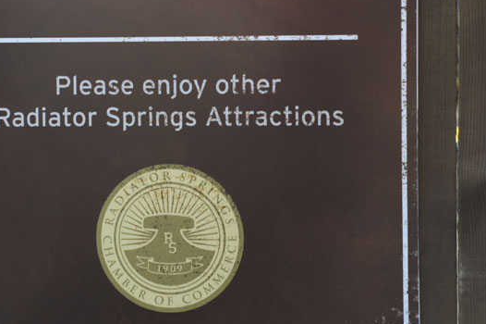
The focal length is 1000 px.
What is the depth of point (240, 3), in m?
1.021
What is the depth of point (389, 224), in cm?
102.2
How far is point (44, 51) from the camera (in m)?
1.030
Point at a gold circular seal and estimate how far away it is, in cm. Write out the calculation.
Position in the image: (169, 238)
Endpoints: (118, 185), (222, 290)
Size in the image = √((222 − 118)² + (290 − 185)²) = 148 px
Actual size ≈ 15.3 cm
Distance = focal length × actual size / size in the image = 1000 × 15.3 / 148 = 103.4 cm
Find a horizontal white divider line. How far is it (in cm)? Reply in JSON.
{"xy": [150, 40], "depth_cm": 102.7}
